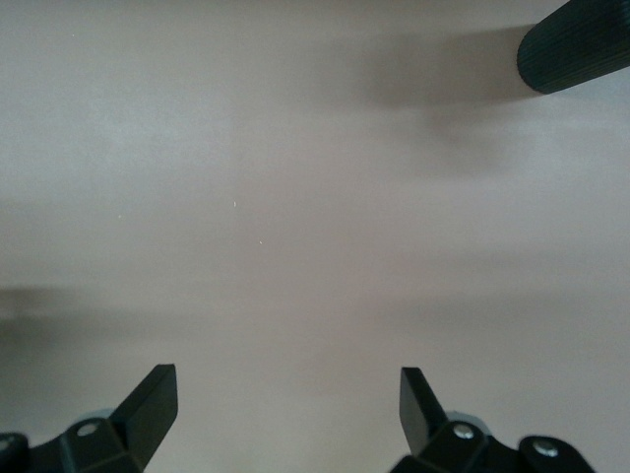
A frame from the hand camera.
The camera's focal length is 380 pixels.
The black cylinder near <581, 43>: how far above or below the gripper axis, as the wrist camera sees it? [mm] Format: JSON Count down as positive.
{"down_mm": -230}
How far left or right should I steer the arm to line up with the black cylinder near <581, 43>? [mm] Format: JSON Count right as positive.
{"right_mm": 282}
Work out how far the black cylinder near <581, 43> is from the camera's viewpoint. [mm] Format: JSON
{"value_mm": 384}
